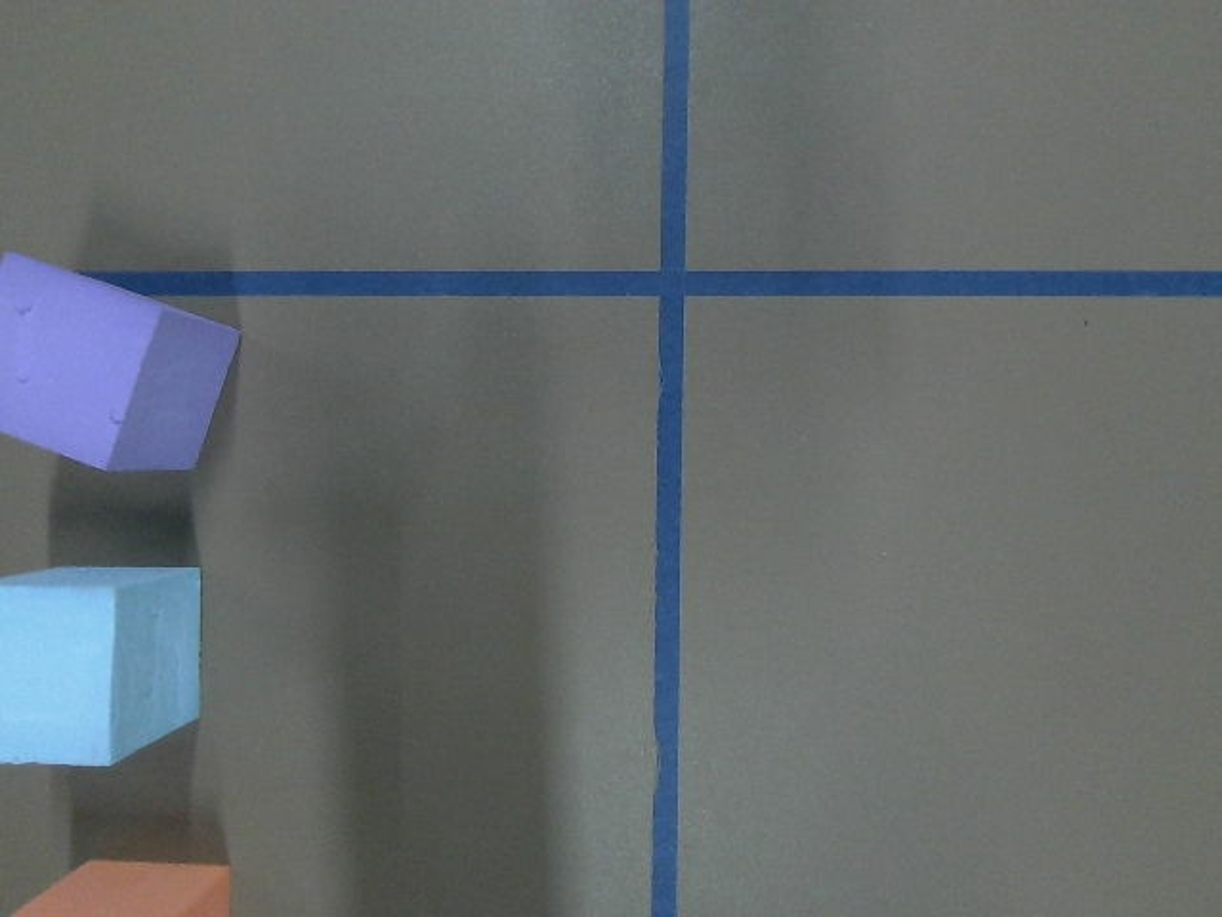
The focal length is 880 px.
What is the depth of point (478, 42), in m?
0.36
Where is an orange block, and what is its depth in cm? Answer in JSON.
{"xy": [100, 889], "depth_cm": 34.0}
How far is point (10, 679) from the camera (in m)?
0.30
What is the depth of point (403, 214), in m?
0.36
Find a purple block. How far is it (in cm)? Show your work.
Location: (111, 373)
Endpoints: (66, 455), (123, 290)
Apparent size = √((123 - 66)² + (455 - 290)²) = 175 px
Physical size ≈ 6.0 cm
Distance from the camera = focal length · physical size / apparent size = 880 · 6.0 / 175 = 30.2 cm
